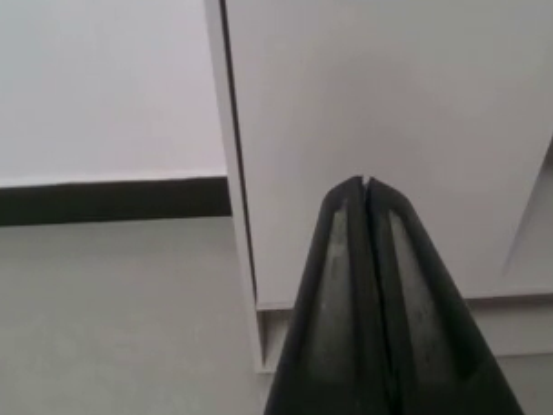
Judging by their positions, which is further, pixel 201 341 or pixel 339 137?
pixel 201 341

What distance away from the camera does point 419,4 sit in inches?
12.35

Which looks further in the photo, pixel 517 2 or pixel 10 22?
pixel 10 22

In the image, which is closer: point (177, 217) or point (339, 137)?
point (339, 137)

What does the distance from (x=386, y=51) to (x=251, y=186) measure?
0.127m

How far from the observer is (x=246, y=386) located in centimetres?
58.5

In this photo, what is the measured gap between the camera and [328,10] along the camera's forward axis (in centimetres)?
31.4

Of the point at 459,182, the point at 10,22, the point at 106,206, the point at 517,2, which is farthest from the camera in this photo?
the point at 106,206

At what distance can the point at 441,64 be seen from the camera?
1.117ft

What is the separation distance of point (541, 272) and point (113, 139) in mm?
447

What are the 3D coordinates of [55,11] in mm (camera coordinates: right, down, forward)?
(-196, -174, 545)

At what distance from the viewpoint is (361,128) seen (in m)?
0.371

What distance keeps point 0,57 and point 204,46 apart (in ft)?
0.625

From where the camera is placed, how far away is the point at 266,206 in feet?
1.357

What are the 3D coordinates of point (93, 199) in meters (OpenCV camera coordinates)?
(-0.202, -0.009, 0.674)

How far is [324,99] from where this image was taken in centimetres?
35.4

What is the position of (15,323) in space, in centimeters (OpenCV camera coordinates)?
(-27.3, 12.1, 63.4)

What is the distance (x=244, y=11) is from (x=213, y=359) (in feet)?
1.278

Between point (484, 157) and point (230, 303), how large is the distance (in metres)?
0.339

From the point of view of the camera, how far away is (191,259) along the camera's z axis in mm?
671

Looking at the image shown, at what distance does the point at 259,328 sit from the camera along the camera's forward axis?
0.527 meters

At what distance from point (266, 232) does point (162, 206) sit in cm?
28.1

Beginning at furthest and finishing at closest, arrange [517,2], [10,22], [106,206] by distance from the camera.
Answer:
[106,206] → [10,22] → [517,2]
